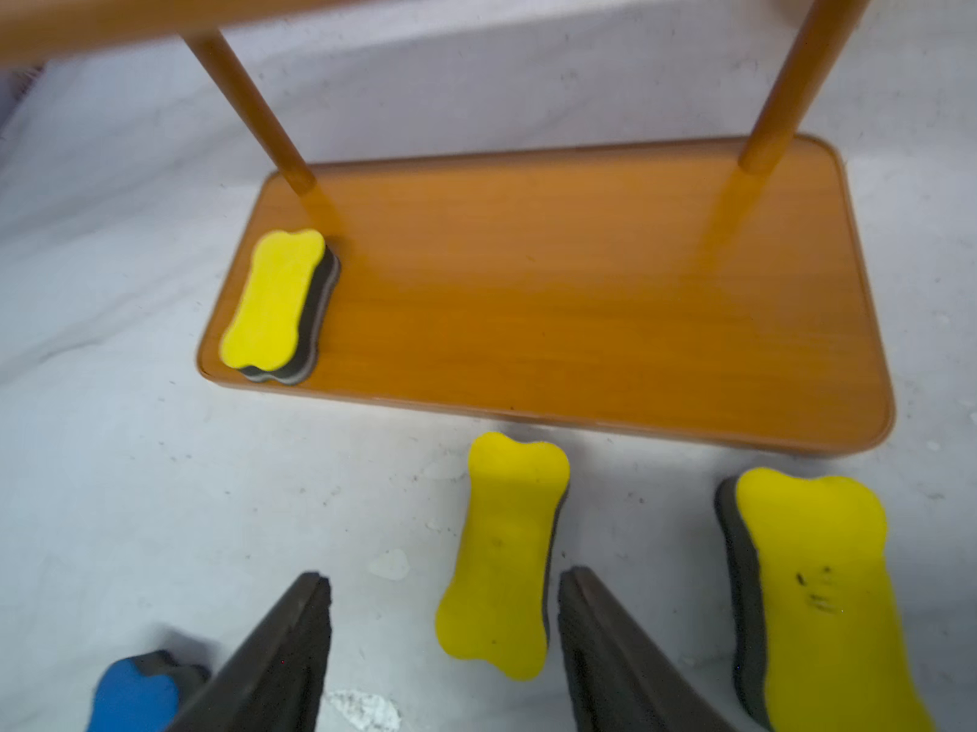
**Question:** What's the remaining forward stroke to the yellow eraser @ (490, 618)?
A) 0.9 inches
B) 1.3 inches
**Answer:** A

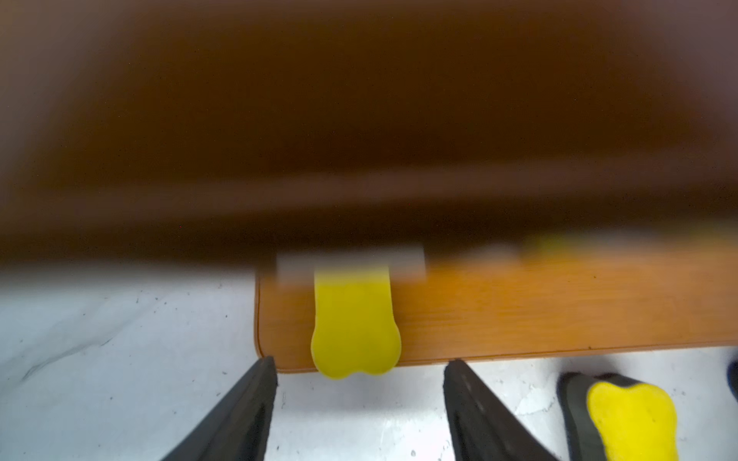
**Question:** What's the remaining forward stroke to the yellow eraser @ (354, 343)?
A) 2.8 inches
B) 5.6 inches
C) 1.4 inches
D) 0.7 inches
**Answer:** D

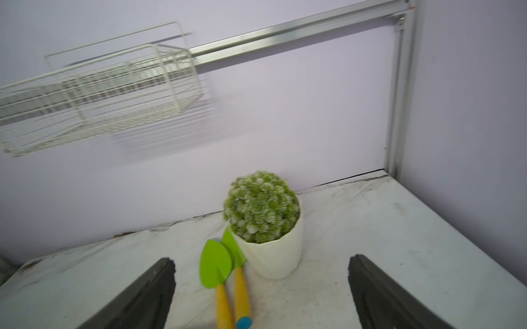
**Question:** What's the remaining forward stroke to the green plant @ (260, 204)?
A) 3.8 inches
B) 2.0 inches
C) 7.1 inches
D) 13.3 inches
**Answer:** C

